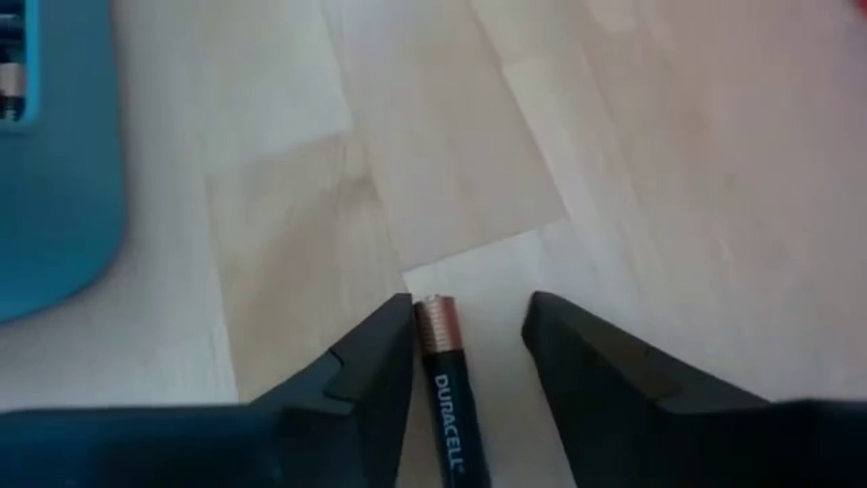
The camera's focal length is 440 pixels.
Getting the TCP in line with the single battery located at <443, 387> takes 0.008 m left and 0.001 m down.
